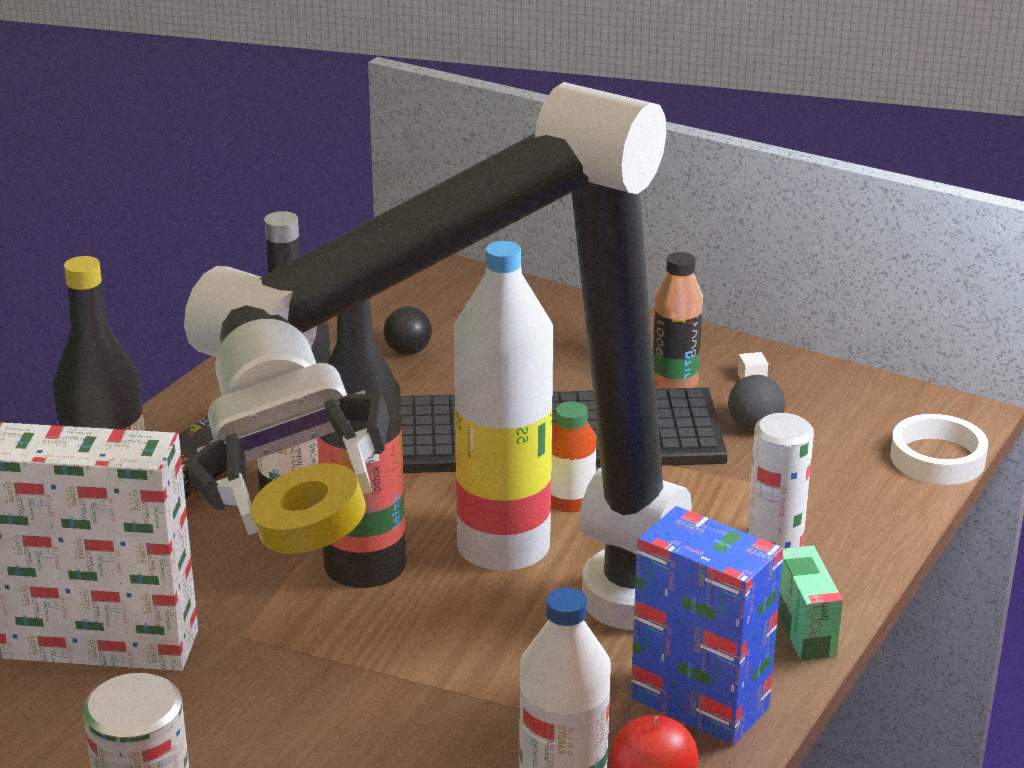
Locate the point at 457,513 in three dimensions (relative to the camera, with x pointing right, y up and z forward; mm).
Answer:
(-51, -120, 1844)

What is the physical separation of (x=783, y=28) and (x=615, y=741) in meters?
3.167

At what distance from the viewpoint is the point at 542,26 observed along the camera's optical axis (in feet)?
15.177

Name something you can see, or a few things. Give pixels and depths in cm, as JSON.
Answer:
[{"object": "box", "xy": [705, 623], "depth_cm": 158.8}, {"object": "ball", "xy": [755, 400], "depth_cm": 200.8}]

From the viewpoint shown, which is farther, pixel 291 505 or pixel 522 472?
pixel 522 472

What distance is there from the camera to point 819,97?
4.548 metres

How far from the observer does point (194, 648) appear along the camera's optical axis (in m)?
1.737

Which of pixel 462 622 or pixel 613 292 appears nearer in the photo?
pixel 613 292

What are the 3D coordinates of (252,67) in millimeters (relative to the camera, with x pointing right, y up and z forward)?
(-614, 749, 4696)

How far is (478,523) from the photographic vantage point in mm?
1816

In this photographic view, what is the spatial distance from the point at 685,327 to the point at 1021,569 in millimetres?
1133

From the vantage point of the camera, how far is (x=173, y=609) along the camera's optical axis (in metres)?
1.675

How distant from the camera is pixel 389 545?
1799 mm

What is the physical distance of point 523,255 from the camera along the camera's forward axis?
2.333 m

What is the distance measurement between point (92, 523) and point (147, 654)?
0.139 meters

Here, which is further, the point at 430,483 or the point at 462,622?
the point at 430,483

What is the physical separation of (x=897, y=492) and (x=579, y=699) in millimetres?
590

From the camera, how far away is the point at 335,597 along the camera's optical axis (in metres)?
1.800
